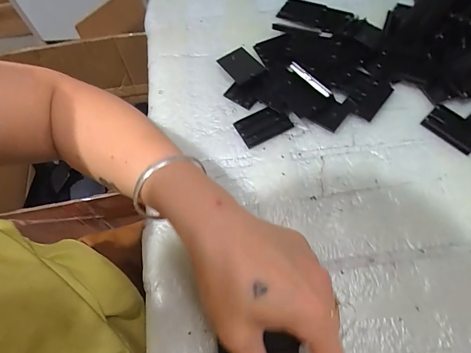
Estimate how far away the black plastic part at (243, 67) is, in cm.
35.7
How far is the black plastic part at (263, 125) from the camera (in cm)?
33.2
